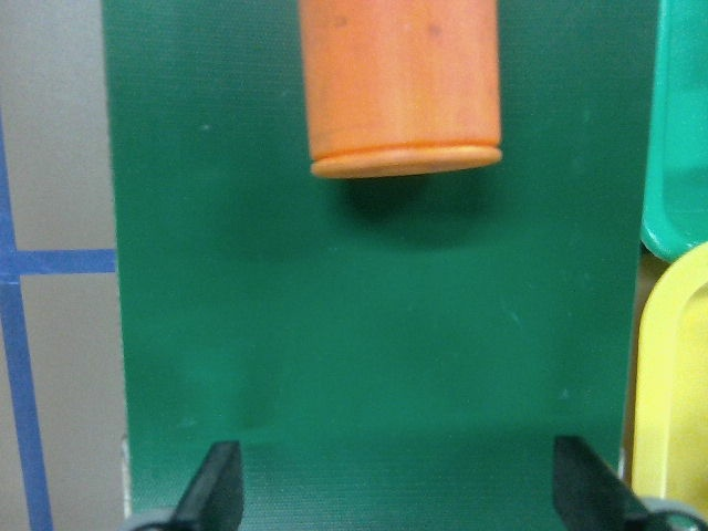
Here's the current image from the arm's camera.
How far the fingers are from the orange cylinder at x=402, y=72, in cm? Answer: Approximately 11.1 cm.
